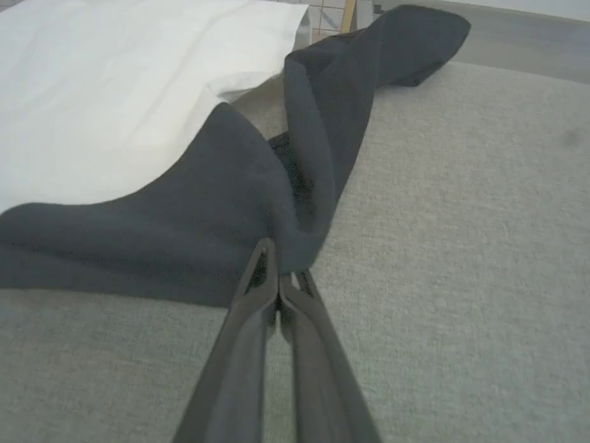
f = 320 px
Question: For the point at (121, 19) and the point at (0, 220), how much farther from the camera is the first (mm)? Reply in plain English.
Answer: The depth of the point at (121, 19) minus the depth of the point at (0, 220) comes out to 91 mm.

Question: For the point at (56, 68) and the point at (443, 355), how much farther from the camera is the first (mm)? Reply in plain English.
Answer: The depth of the point at (56, 68) minus the depth of the point at (443, 355) comes out to 64 mm.

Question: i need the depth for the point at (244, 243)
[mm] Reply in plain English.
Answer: The image puts the point at (244, 243) at a depth of 162 mm.

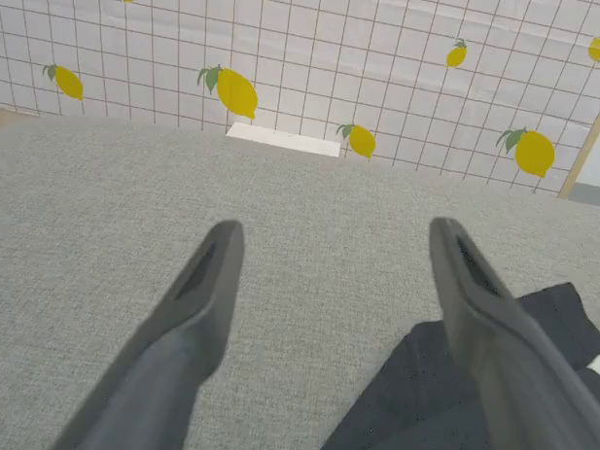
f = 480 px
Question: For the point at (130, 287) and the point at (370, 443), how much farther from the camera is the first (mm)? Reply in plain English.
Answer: The depth of the point at (130, 287) minus the depth of the point at (370, 443) comes out to 66 mm.

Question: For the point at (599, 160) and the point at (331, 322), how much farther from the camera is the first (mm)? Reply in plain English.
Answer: The depth of the point at (599, 160) minus the depth of the point at (331, 322) comes out to 822 mm.

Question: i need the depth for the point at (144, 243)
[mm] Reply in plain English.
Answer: The image puts the point at (144, 243) at a depth of 285 mm.

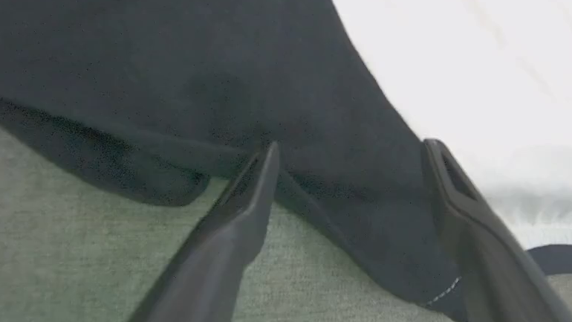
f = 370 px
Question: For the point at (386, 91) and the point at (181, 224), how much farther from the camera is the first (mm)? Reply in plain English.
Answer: The depth of the point at (386, 91) minus the depth of the point at (181, 224) comes out to 26 mm.

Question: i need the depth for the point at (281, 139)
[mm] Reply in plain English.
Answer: The image puts the point at (281, 139) at a depth of 127 mm.

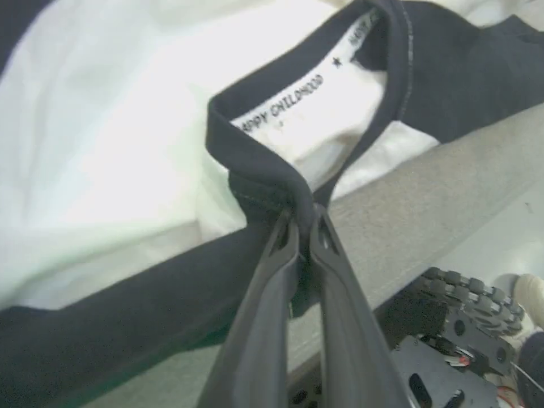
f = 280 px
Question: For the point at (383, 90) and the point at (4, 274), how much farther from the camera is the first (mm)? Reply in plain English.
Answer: The depth of the point at (383, 90) minus the depth of the point at (4, 274) comes out to 28 mm.

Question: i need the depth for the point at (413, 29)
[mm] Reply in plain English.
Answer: The image puts the point at (413, 29) at a depth of 144 mm.

